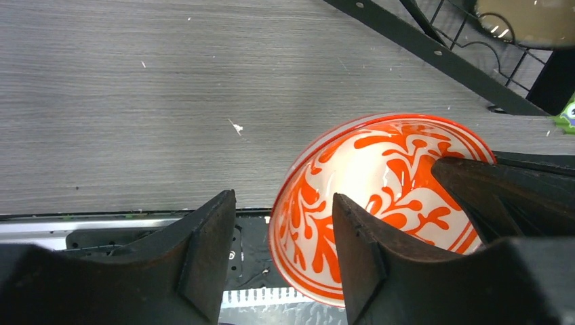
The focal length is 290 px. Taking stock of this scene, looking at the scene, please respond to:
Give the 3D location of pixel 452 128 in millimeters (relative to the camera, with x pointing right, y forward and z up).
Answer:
(79, 138, 17)

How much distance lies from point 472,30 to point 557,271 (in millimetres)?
419

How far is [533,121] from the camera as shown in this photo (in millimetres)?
396

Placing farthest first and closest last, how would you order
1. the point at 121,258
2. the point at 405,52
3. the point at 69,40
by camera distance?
1. the point at 405,52
2. the point at 69,40
3. the point at 121,258

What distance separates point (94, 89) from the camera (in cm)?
31.4

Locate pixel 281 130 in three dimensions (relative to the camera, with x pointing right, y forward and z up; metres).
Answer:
(-0.007, 0.352, 0.041)

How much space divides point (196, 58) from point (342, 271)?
28.5 centimetres

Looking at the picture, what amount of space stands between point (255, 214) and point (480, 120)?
0.321 meters

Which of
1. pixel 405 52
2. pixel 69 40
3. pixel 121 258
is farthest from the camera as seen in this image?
pixel 405 52

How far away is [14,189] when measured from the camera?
0.324m

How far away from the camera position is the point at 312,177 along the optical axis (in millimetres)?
157

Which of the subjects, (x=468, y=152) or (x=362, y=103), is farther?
(x=362, y=103)

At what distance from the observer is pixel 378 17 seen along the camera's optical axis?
28.9 cm

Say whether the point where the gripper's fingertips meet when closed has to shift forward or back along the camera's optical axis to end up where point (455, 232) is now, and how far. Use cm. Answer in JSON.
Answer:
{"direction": "forward", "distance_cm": 2.0}

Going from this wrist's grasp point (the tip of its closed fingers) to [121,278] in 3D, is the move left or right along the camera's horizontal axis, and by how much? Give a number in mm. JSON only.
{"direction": "left", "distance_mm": 25}

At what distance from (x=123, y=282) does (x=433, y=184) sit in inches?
6.65

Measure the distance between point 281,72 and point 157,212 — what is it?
0.729 feet

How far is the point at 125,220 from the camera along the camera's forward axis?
0.347 meters

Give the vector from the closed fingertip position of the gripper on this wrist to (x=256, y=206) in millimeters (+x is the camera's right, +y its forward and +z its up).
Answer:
(-36, 218, -34)

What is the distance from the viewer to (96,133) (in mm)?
324

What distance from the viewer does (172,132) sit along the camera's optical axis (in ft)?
1.099

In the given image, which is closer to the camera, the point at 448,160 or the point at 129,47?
the point at 448,160

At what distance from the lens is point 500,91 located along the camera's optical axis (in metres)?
0.312

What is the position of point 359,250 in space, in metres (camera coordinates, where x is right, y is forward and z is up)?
(0.023, 0.094, -0.028)

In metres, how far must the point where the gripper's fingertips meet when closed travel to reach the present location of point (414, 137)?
0.079

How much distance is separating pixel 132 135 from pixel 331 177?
10.35 inches
